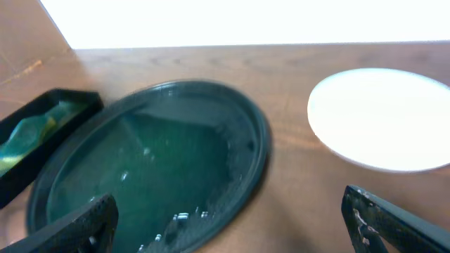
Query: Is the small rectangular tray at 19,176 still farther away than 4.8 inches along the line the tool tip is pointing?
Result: Yes.
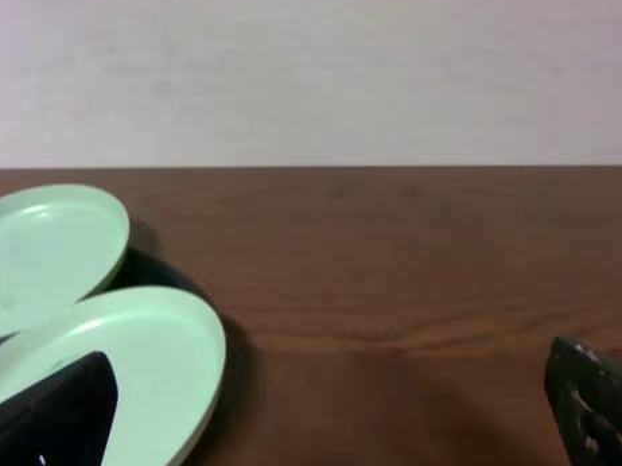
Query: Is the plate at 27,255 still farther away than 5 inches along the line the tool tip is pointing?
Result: Yes.
